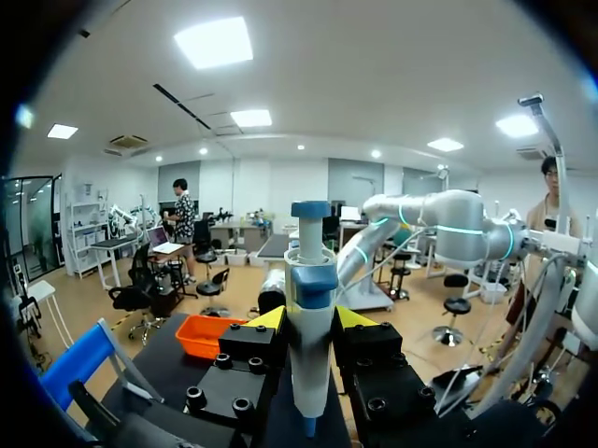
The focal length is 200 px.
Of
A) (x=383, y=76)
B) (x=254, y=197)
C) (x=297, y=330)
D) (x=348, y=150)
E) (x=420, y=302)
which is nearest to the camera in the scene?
(x=297, y=330)

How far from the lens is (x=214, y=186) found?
200.02 inches

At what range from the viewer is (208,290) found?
5.981 ft

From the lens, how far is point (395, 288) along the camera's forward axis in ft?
9.196

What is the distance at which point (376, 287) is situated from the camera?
8.720 feet

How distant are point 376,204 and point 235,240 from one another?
376.4cm

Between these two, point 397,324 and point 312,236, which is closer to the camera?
point 312,236

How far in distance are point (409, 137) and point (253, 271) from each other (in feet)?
12.990

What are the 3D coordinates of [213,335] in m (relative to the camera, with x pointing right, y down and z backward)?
(-0.363, 0.387, -0.619)

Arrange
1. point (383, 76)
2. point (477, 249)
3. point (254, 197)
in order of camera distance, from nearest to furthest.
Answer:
point (477, 249), point (383, 76), point (254, 197)

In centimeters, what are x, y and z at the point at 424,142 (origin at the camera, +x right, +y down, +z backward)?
(240.2, -191.0, -330.3)

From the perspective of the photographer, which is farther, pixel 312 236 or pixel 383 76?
pixel 383 76

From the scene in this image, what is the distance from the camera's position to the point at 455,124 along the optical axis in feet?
7.012

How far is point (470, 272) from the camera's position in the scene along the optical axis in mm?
2461

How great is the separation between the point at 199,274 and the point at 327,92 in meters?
3.427

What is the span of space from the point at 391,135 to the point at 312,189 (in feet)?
8.477

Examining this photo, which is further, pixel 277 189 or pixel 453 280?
pixel 277 189

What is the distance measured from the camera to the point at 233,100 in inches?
80.74

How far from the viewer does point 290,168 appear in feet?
16.698

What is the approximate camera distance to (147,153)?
10.264ft

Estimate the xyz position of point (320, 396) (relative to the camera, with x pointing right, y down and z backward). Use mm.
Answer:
(7, 106, -97)

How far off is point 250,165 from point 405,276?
4.496 metres

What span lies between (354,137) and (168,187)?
18.036ft
